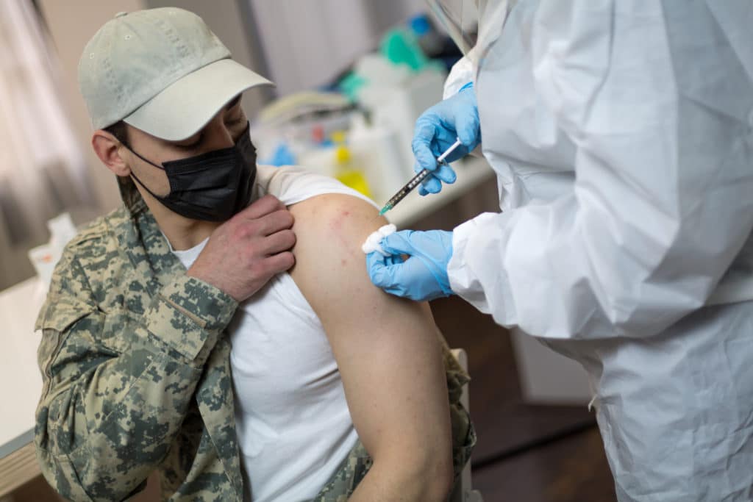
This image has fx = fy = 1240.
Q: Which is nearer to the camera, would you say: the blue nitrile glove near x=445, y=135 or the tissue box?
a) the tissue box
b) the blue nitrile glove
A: b)
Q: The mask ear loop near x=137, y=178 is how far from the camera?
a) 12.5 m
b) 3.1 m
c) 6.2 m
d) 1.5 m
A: d)
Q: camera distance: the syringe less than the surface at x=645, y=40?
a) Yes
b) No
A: b)
